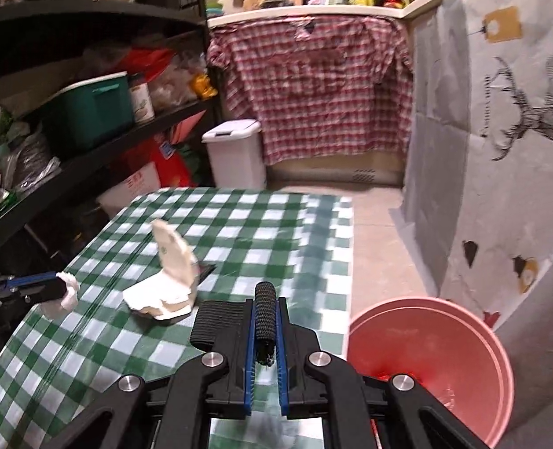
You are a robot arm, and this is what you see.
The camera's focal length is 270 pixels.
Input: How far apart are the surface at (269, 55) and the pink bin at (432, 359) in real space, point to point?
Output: 111.0 cm
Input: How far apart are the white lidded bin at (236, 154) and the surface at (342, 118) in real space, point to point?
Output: 45.4 cm
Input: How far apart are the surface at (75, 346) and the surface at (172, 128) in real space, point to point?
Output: 75.8 cm
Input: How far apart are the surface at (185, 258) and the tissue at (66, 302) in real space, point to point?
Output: 14.9 cm
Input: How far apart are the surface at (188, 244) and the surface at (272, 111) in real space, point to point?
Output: 82.8 cm
